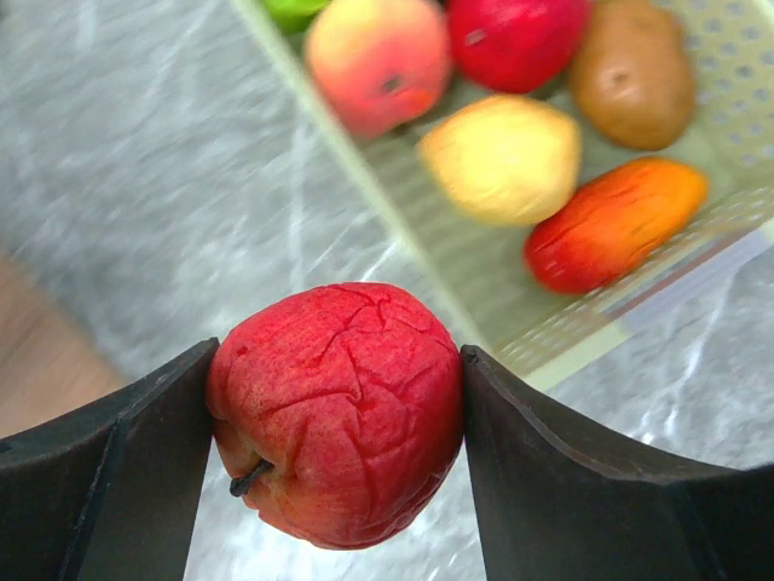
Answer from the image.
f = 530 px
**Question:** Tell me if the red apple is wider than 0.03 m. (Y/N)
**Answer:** Y.

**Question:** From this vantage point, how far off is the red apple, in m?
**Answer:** Around 0.111 m.

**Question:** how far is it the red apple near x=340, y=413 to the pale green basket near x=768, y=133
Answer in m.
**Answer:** Around 0.303 m.

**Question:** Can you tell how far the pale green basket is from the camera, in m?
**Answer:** Around 0.281 m.

